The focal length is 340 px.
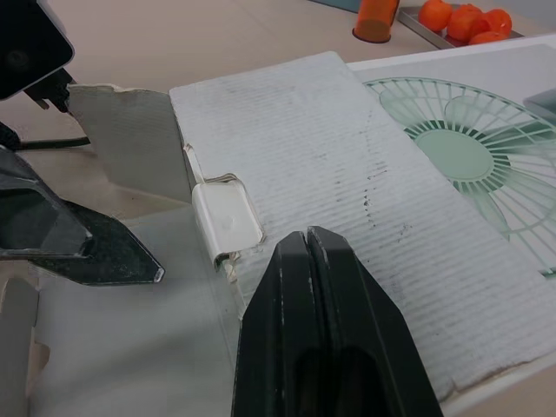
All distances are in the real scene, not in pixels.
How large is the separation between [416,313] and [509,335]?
0.024 m

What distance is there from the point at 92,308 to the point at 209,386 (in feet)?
0.224

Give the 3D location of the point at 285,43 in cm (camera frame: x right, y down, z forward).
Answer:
(0.7, -18.7, 37.3)

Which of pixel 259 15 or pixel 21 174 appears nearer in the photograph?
pixel 21 174

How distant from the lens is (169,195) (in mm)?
210

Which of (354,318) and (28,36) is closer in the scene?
(354,318)

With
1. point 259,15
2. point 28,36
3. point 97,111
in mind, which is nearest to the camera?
point 28,36

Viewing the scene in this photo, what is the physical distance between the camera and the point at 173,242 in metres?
0.189

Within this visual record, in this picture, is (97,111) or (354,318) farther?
(97,111)

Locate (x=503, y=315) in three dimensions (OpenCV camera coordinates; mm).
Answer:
(60, 27, 90)

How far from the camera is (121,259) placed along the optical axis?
0.127m

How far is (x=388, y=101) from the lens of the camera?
14.9cm

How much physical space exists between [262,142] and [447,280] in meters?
0.076

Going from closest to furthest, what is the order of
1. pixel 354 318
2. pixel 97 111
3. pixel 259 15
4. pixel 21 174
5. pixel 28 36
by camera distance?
pixel 354 318, pixel 21 174, pixel 28 36, pixel 97 111, pixel 259 15

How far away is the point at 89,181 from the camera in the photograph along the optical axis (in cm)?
21.6

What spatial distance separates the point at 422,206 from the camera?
11.1 centimetres

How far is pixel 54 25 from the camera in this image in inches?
5.24

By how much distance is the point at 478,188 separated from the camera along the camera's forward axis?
0.393 ft

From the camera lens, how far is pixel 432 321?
3.47 inches

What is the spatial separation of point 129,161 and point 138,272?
74 millimetres

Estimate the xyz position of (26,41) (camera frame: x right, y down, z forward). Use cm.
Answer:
(-9.7, -6.7, 13.0)

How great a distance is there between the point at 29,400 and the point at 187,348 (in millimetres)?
62

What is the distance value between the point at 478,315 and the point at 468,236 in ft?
0.085
